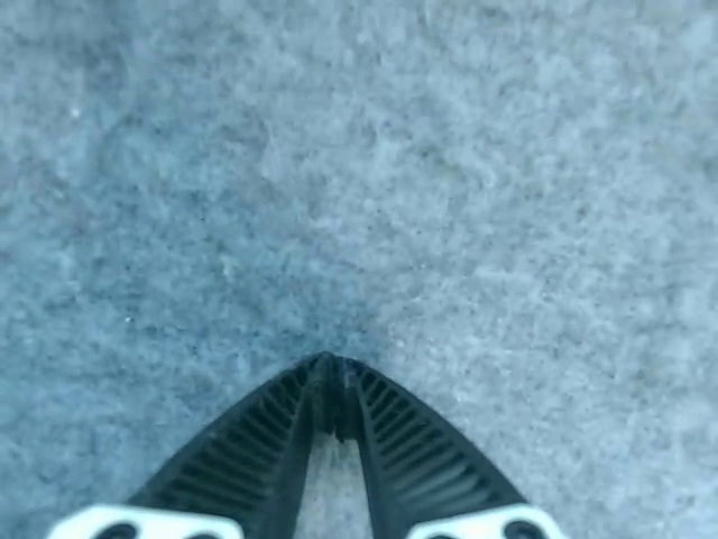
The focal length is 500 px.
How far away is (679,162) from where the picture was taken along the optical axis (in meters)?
0.129

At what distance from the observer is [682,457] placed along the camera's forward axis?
0.420ft

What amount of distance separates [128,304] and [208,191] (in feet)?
0.118

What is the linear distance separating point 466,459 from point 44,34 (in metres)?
0.138

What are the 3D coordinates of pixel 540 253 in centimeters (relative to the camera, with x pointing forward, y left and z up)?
(13.8, -4.6, 0.5)

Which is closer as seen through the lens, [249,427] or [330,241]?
[249,427]

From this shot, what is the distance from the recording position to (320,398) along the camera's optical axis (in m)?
0.124

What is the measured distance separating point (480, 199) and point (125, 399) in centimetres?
10.8

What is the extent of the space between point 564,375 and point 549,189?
0.163 ft

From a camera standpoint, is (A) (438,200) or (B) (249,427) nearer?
(B) (249,427)

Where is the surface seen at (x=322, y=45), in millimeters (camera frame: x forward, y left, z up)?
(125, 12, 55)

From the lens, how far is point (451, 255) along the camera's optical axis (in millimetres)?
137

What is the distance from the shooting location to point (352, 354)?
0.416 feet

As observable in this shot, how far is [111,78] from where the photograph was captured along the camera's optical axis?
0.127 m

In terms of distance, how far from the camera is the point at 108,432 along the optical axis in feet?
0.432

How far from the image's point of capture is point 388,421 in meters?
0.114

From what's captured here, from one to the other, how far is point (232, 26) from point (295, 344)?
0.261ft

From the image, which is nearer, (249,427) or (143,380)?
(249,427)

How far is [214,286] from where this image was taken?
13.4 centimetres

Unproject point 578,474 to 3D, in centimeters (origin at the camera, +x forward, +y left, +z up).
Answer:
(12.7, -5.1, -5.1)
